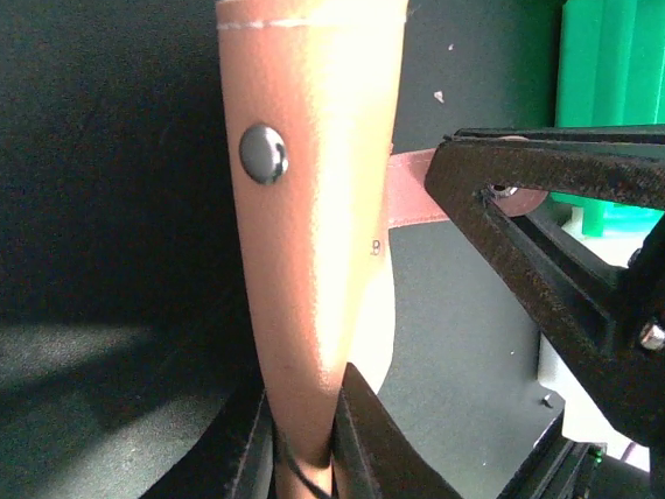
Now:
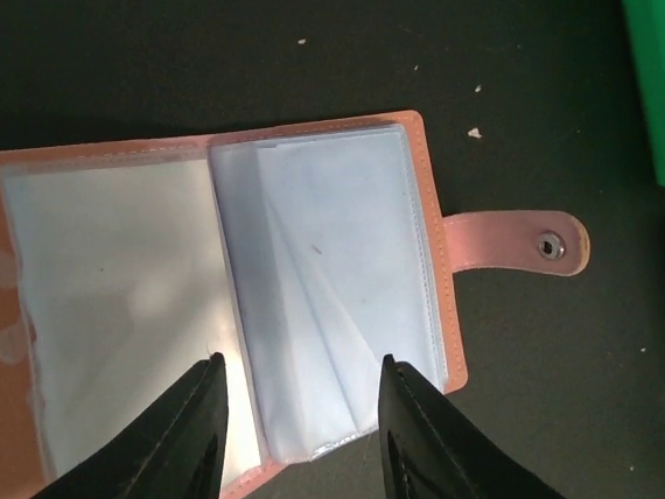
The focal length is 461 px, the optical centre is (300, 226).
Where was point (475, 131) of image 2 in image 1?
[439, 93]
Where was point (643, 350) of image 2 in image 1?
[512, 353]
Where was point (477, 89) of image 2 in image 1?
[450, 47]
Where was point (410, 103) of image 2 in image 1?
hidden
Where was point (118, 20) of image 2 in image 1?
out of view
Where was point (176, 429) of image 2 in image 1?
on the gripper
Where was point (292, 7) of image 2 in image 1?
out of view
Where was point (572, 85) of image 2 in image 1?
[517, 77]
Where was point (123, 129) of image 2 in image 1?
out of view
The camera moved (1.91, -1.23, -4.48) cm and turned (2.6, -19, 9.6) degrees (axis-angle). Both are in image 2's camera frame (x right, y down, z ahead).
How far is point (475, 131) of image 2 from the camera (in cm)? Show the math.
Match in image 1: (439, 93)
Lens distortion: small
With the camera's turn undone = (439, 93) rotated by (-2.6, 19, -9.6) degrees = (599, 57)
Parallax in x = 599 - 475 = 124 px
Pixels from centre = 599 - 300 = 299 px
Depth = (focal length * move right - pixels from centre * move ahead) / parallax = (461 * 1.91 - 299 * (-4.48)) / 124 = (880.51 - (-1339.52)) / 124 = 2220.03 / 124 = 17.9 cm
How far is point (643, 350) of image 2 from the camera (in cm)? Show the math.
Match in image 1: (512, 353)
Lens distortion: small
With the camera's turn undone = (512, 353) rotated by (-2.6, 19, -9.6) degrees = (774, 350)
Parallax in x = 774 - 643 = 131 px
Pixels from centre = 774 - 300 = 474 px
Depth = (focal length * move right - pixels from centre * move ahead) / parallax = (461 * 1.91 - 474 * (-4.48)) / 131 = (880.51 - (-2123.52)) / 131 = 3004.03 / 131 = 22.9 cm
